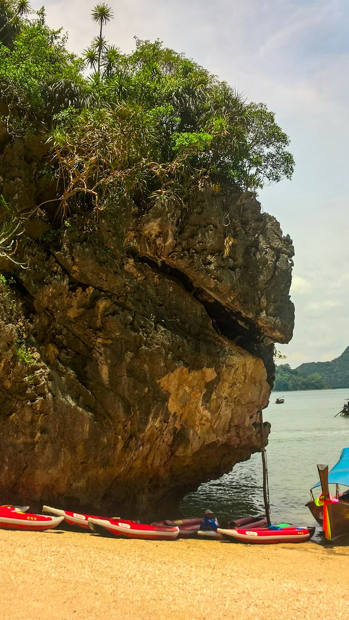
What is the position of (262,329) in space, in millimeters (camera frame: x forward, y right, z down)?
(17756, 3142, 715)

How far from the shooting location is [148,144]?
15665mm

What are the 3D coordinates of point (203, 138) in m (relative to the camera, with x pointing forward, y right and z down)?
(15.94, 0.93, -5.38)

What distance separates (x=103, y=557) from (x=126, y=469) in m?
4.39

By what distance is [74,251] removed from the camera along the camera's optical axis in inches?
564

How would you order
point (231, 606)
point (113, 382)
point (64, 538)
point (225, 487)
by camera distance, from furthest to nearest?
point (225, 487)
point (113, 382)
point (64, 538)
point (231, 606)

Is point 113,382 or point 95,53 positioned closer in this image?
point 113,382

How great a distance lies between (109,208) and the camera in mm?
14841

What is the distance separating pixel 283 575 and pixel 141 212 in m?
10.9

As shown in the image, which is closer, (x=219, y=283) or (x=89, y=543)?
(x=89, y=543)

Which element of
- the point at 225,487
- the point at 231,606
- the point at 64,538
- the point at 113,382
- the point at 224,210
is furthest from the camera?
the point at 225,487

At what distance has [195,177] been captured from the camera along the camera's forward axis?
54.4 feet

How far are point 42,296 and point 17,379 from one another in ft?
8.55

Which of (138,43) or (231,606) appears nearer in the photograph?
(231,606)

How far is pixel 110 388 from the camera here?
46.3ft

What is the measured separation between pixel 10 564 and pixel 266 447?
96.7 feet

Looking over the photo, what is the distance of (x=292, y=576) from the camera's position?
10.5m

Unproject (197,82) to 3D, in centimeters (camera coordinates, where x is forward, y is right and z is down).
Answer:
(1836, 82, -820)

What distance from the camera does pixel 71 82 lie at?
52.9 ft

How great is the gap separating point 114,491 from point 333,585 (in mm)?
6973

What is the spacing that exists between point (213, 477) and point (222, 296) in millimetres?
7189

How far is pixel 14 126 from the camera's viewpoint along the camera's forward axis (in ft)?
47.9

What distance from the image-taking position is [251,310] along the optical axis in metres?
17.0
